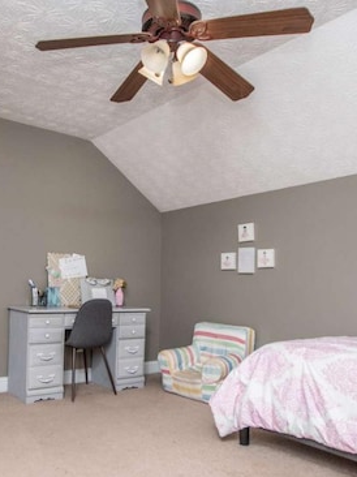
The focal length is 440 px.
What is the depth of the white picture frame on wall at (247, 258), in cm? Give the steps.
Endpoints: (246, 246), (246, 273)
True span: about 24.3 cm
Span in the image = 273 - 246 = 27 px
Depth = focal length * true span / span in the image = 440 * 24.3 / 27 = 396.0 cm
